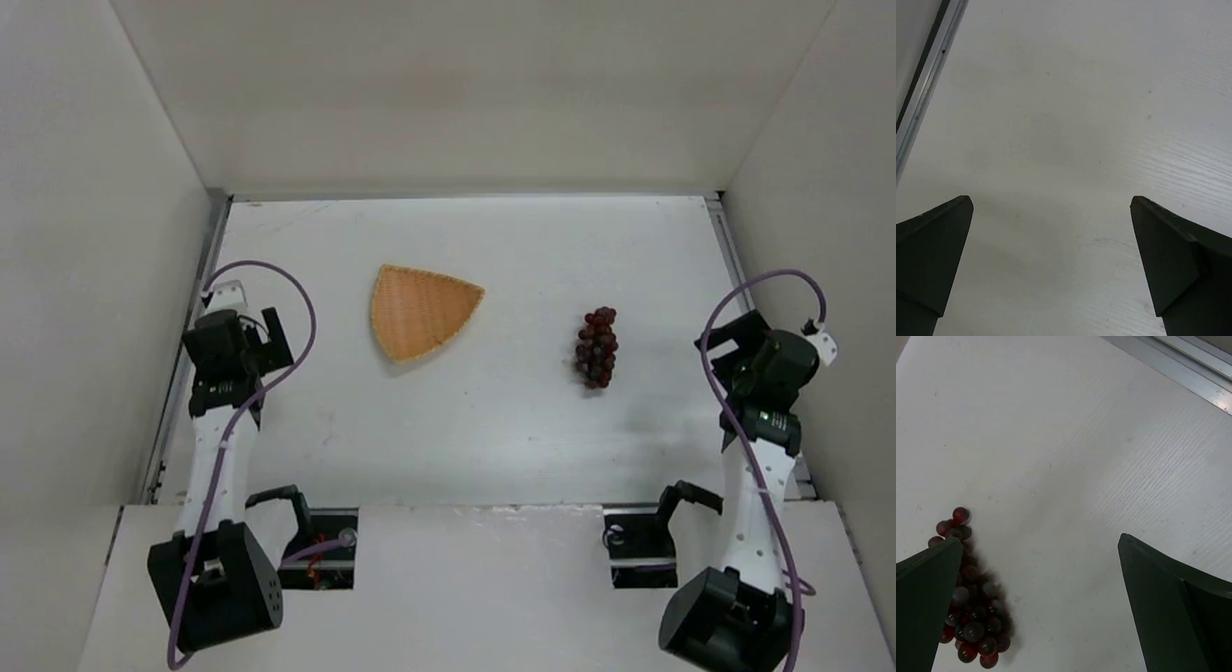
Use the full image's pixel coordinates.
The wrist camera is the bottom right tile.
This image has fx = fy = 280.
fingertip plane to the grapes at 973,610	2.5 centimetres
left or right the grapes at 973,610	left
